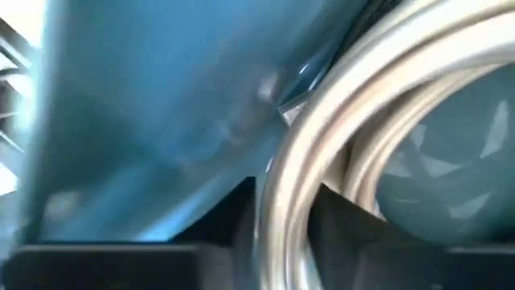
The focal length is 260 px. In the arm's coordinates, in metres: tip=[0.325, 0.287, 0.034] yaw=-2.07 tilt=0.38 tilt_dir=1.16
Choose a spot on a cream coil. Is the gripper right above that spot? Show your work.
Cream coil: pixel (323, 161)
Where the gripper would land: (281, 188)
Error right in the image ≈ 0.016 m
Error up in the image ≈ 0.020 m
Image right, in the arm's axes = (cos(yaw), sin(yaw)) = (cos(-2.07), sin(-2.07)) = (-0.479, -0.878)
Image up, in the arm's axes = (-sin(yaw), cos(yaw)) = (0.878, -0.479)
Move = error right × image right + error up × image up = 0.016 × (-0.479, -0.878) + 0.020 × (0.878, -0.479) = (0.010, -0.024) m
Goal = tip + move = (0.325, 0.287) + (0.010, -0.024) = (0.335, 0.263) m
Length of the move = √(0.010² + (-0.024)²) = 0.026 m
Lined up (within 0.02 m)? 0.026 ≥ 0.02, so no
